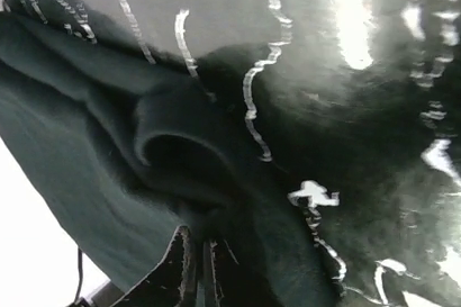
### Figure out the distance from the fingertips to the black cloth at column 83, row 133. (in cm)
6.8 cm

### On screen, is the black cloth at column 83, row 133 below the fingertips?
no

